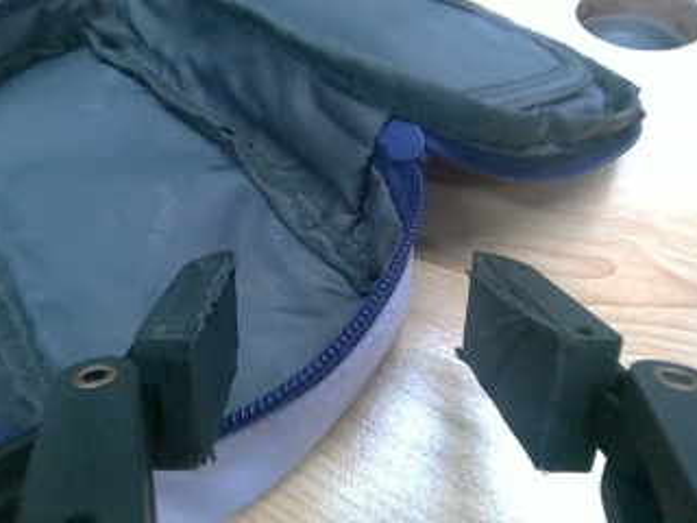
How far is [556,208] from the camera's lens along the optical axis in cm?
15.8

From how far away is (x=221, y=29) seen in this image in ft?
0.551

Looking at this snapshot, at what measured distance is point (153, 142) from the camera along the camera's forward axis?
174mm

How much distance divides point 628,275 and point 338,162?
0.090 metres

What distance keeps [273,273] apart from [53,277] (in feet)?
0.230

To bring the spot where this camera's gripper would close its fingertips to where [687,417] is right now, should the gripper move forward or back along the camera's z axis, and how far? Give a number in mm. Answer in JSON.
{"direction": "back", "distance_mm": 53}

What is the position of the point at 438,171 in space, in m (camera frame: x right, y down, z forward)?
(0.031, -0.032, 0.169)

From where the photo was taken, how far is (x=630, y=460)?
0.212ft

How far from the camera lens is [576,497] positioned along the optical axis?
113mm

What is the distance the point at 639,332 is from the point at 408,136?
0.083 m

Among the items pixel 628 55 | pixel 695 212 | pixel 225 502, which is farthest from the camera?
pixel 628 55

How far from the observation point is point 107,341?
0.121m

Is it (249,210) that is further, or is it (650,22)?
(650,22)

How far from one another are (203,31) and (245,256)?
0.309 ft

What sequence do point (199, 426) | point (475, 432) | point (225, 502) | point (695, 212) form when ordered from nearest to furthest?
point (199, 426), point (225, 502), point (475, 432), point (695, 212)

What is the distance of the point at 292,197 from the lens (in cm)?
15.2

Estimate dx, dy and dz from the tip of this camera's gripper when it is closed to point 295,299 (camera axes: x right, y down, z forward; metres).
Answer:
(-0.015, 0.004, 0.020)

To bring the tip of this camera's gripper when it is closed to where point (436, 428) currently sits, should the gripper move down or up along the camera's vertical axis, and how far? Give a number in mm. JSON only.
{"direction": "down", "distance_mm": 36}

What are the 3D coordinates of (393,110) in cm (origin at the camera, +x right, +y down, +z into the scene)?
(1.2, -4.1, 12.8)

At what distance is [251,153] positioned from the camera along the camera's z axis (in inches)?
6.49

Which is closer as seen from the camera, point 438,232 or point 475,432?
point 475,432

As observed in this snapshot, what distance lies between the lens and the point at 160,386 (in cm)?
6.6

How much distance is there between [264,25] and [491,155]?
0.271ft

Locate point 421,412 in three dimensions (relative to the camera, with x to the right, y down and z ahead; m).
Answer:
(0.019, 0.040, 0.126)

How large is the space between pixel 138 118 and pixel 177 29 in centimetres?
3.9

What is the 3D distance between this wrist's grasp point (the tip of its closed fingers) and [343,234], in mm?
30
